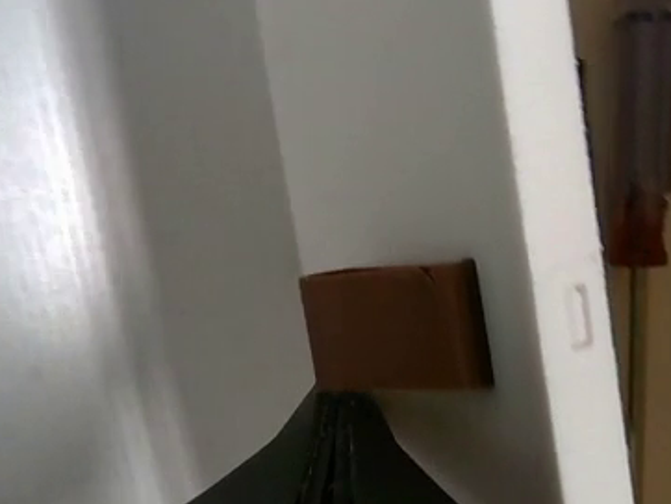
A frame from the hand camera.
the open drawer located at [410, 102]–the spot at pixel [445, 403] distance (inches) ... 2
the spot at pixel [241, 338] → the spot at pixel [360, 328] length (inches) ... 5
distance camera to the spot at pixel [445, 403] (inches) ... 4
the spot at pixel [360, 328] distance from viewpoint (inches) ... 5
